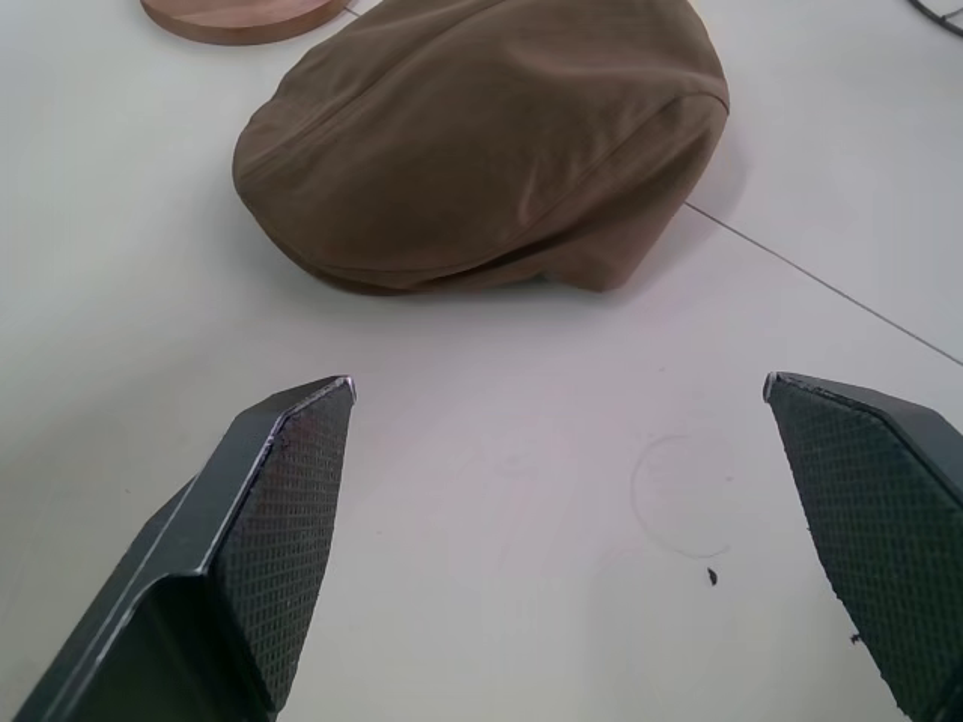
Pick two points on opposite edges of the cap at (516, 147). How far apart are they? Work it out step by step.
Actual size ~ 22.4 cm
Edges: (235, 147), (715, 147)
Size in pixels = 715 - 235 = 480 px
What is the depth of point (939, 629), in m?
0.06
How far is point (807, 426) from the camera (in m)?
0.09
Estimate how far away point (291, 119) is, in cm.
28.6
